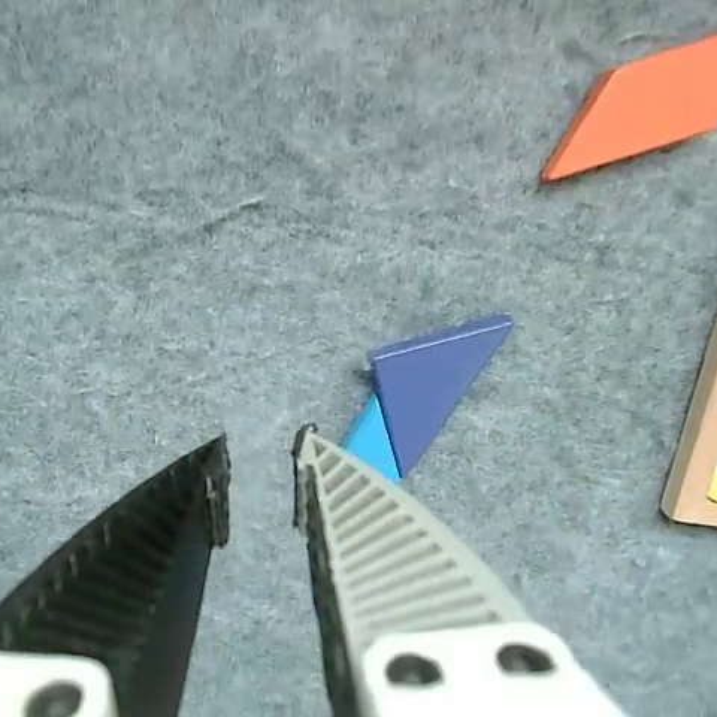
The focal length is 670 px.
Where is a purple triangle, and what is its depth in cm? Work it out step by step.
Location: (429, 378)
Endpoints: (385, 345), (460, 398)
Size in the image = √((460 - 385)² + (398 - 345)²) = 92 px
Real size ≈ 3.0 cm
Depth = focal length · real size / size in the image = 670 · 3.0 / 92 = 21.8 cm
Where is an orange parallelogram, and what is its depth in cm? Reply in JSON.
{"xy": [652, 102], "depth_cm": 19.6}
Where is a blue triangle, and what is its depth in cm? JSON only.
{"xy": [372, 441], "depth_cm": 23.0}
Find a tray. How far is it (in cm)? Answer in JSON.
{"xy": [693, 463], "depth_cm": 22.8}
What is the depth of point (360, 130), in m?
0.207
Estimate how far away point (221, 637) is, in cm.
26.5
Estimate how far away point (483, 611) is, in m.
0.083
